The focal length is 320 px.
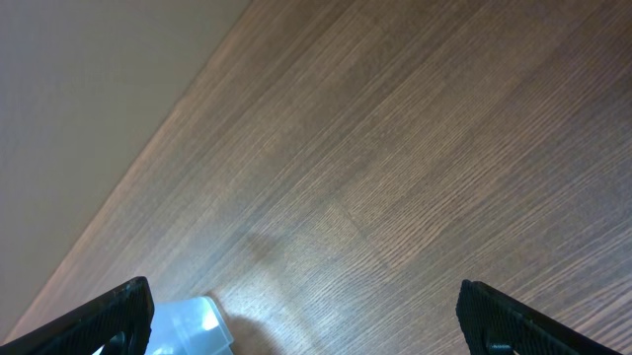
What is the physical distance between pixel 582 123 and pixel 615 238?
97 millimetres

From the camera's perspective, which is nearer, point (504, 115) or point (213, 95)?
point (504, 115)

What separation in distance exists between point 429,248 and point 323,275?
0.384 ft

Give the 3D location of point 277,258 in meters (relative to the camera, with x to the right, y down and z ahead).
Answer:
(-0.042, 0.098, 0.380)

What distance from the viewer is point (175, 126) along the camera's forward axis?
0.485m

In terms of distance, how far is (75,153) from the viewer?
453 millimetres

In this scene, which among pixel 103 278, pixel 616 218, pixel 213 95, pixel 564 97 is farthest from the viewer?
pixel 103 278

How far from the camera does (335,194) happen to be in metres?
0.360

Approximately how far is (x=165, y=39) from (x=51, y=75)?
13.6 cm

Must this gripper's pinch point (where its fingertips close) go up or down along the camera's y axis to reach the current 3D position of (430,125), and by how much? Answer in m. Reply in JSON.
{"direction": "up", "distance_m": 0.086}

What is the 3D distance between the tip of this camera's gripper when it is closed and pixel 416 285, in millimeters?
249

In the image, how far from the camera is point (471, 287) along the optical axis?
3.50 inches

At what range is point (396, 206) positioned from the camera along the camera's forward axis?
329 mm

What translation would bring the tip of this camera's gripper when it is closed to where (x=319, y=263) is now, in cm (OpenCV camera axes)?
(0.7, 6.3, 26.3)

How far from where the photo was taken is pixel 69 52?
0.368 metres

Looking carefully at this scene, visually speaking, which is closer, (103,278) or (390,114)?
(390,114)

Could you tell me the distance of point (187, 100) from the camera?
0.481 metres

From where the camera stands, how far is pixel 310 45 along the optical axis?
39.9cm

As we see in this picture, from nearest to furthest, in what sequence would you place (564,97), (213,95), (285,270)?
(564,97) → (285,270) → (213,95)

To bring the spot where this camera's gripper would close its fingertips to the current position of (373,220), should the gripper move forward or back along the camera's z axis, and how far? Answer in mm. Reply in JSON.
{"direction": "forward", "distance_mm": 243}

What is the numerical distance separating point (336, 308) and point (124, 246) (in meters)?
0.359

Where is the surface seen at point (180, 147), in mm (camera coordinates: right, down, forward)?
(-198, -43, 475)

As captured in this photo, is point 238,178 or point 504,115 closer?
point 504,115

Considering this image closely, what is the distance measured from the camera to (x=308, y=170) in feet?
1.240

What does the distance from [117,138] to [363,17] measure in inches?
15.31

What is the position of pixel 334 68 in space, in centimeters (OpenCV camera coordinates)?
(2.5, -12.8, 38.1)

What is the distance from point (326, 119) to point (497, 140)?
178 mm
